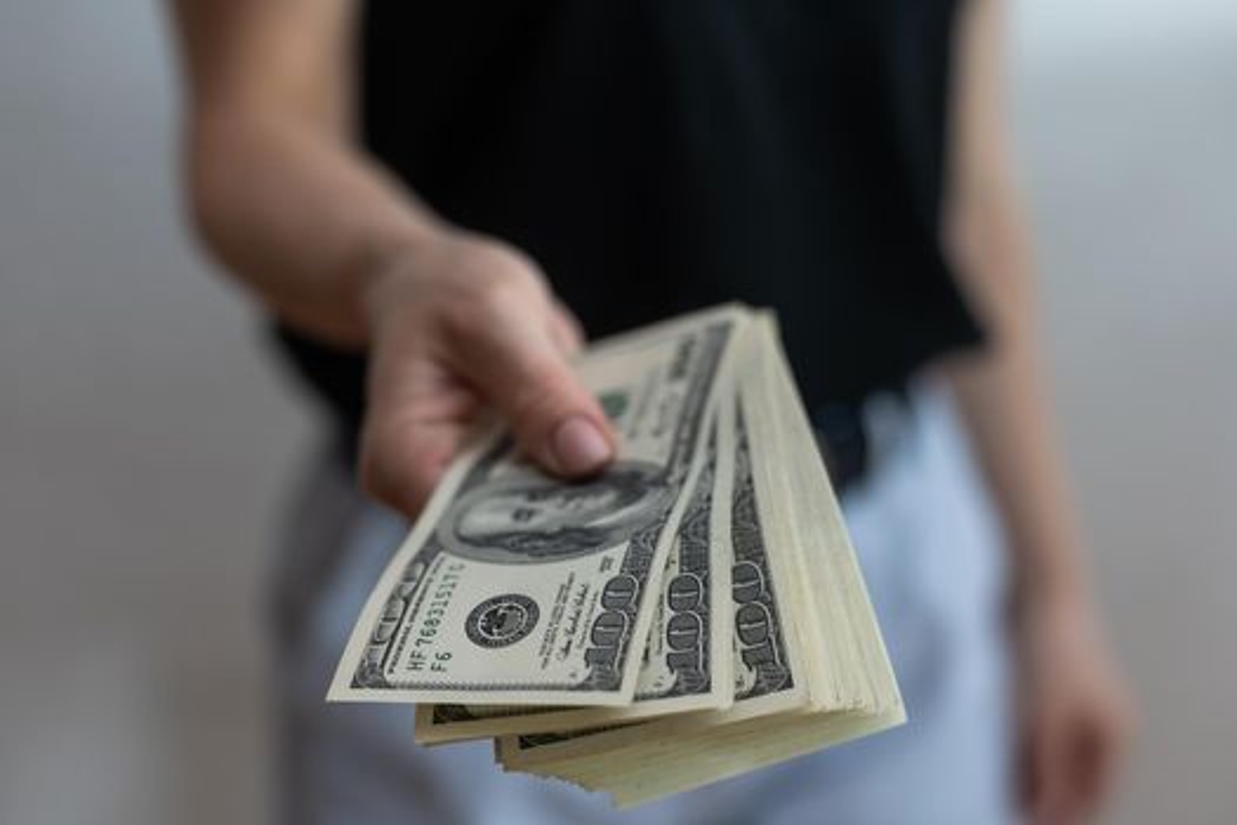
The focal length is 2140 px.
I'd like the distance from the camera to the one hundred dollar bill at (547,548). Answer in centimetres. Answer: 44.9 centimetres
